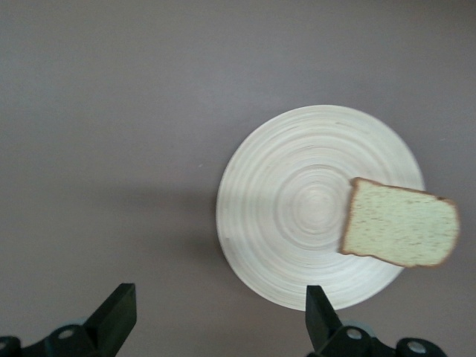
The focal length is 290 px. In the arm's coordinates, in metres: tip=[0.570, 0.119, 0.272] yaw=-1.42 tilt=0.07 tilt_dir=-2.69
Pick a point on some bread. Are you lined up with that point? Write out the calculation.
Bread: pixel (405, 227)
Where the gripper would land: (229, 200)
Gap right in the picture ≈ 0.244 m
Gap up in the picture ≈ -0.041 m
Picture right, in the arm's axes = (cos(yaw), sin(yaw)) = (cos(-1.42), sin(-1.42)) = (0.150, -0.989)
Picture up, in the arm's axes = (-sin(yaw), cos(yaw)) = (0.989, 0.150)
Move = gap right * picture right + gap up * picture up = 0.244 * (0.150, -0.989) + (-0.041) * (0.989, 0.150) = (-0.004, -0.247) m
Target = tip + move = (0.570, 0.119) + (-0.004, -0.247) = (0.566, -0.128) m
Distance to move = sqrt((-0.004)^2 + (-0.247)^2) = 0.247 m
Lined up (within 0.02 m)? 0.247 >= 0.02, so no
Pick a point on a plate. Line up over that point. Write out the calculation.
Plate: pixel (285, 190)
Where the gripper would land: (229, 200)
Gap right in the picture ≈ 0.082 m
Gap up in the picture ≈ 0.008 m
Picture right, in the arm's axes = (cos(yaw), sin(yaw)) = (cos(-1.42), sin(-1.42)) = (0.150, -0.989)
Picture up, in the arm's axes = (-sin(yaw), cos(yaw)) = (0.989, 0.150)
Move = gap right * picture right + gap up * picture up = 0.082 * (0.150, -0.989) + 0.008 * (0.989, 0.150) = (0.020, -0.080) m
Target = tip + move = (0.570, 0.119) + (0.020, -0.080) = (0.590, 0.039) m
Distance to move = sqrt(0.020^2 + (-0.080)^2) = 0.082 m
Lined up already (within 0.02 m)? 0.082 >= 0.02, so no
